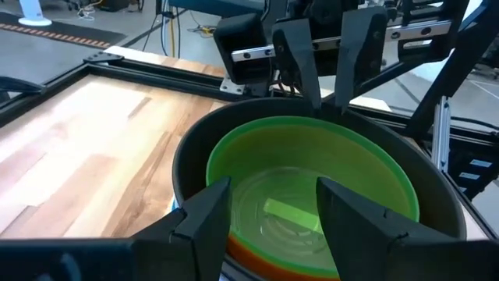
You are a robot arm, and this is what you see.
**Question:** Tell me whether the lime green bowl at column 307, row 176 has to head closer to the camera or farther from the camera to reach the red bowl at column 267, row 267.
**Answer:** Closer

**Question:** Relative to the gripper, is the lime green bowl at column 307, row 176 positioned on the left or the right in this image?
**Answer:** Right

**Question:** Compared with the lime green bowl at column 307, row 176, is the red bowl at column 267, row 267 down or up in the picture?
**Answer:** Down

